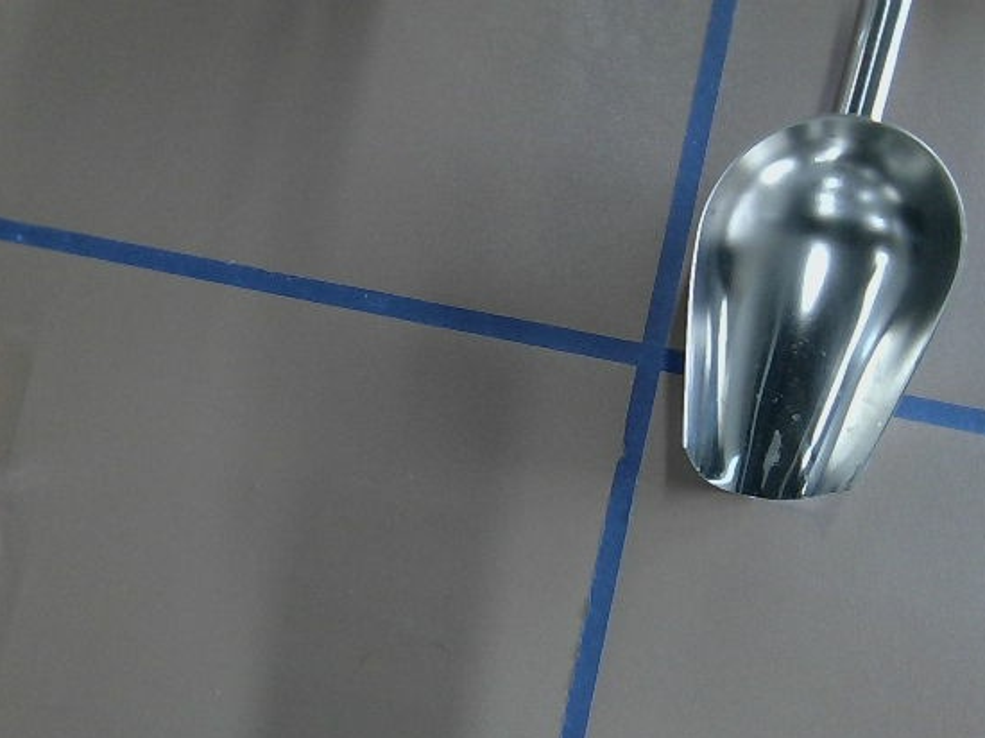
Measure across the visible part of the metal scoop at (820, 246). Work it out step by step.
True span ~ 9.6 cm
Edge pixels: (698, 229), (956, 266)
Span in pixels = sqrt((956 - 698)**2 + (266 - 229)**2) = 261 px
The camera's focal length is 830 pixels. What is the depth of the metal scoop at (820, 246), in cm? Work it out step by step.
Distance from the camera = focal length * true span / span in pixels = 830 * 9.6 / 261 = 30.5 cm
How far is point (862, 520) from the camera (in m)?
0.343
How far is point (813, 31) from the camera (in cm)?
35.6
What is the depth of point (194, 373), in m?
0.365
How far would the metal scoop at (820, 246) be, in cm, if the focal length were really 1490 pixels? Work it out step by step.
Distance from the camera = focal length * true span / span in pixels = 1490 * 9.6 / 261 = 54.8 cm
